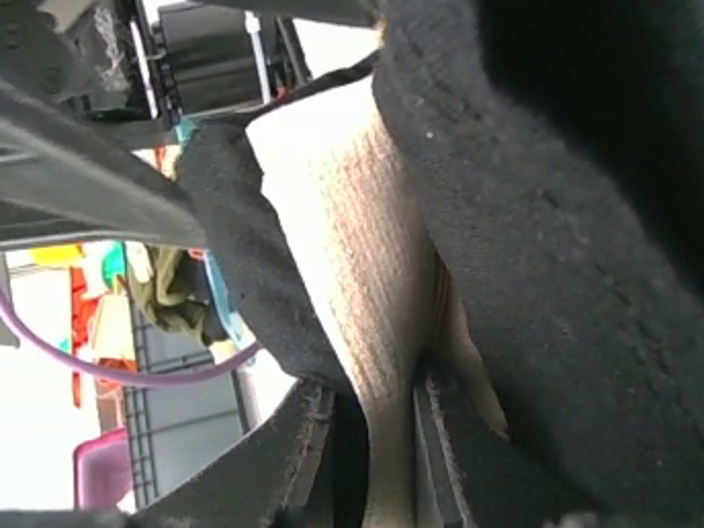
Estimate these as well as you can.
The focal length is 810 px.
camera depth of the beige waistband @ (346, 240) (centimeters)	12.7
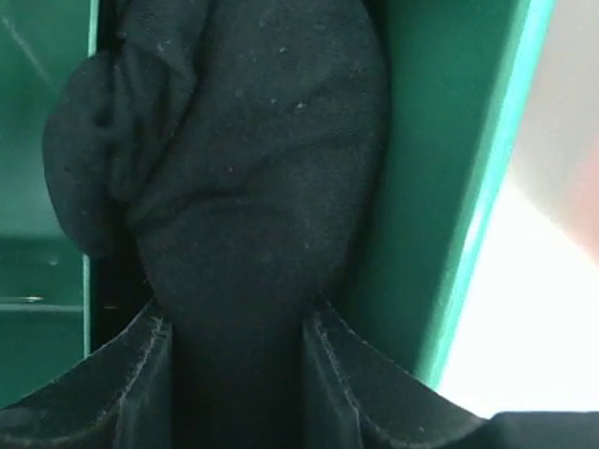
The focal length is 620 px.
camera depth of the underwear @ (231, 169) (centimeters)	11.7
